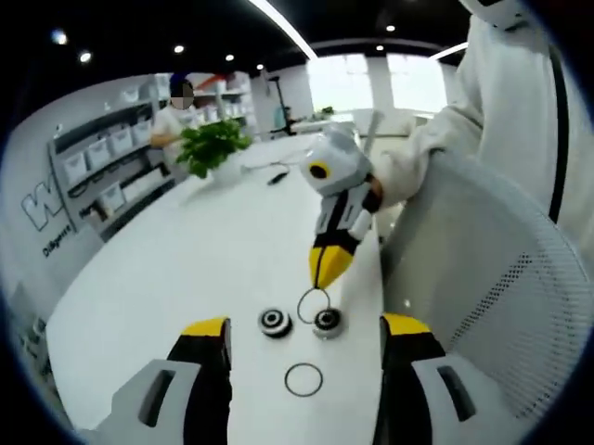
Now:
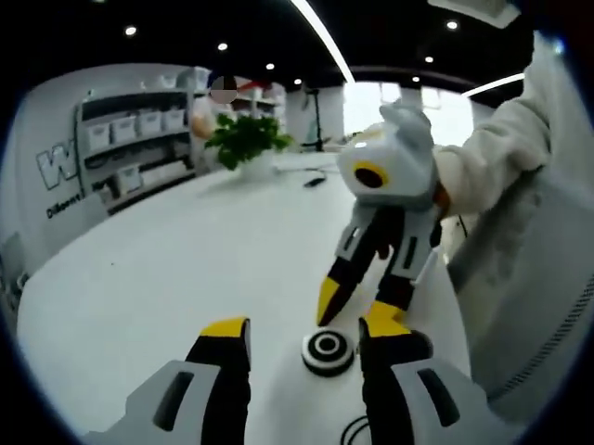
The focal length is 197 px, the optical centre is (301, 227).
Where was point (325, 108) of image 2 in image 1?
[290, 89]
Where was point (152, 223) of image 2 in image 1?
[146, 244]
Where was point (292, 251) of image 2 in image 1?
[255, 251]
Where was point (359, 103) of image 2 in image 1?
[325, 78]
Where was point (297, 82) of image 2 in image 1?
[259, 67]
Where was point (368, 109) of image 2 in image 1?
[335, 83]
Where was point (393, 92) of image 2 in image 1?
[359, 62]
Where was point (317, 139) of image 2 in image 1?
[285, 124]
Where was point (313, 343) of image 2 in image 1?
[263, 317]
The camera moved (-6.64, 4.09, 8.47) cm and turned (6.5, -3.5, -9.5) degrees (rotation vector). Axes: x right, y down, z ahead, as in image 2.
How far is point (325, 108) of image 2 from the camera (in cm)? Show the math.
In image 1: (290, 89)
Lens distortion: too large to triangulate
Estimated depth ~ 456.8 cm
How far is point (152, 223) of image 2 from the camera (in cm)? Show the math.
In image 1: (146, 244)
Lens distortion: too large to triangulate
Estimated depth ~ 45.8 cm
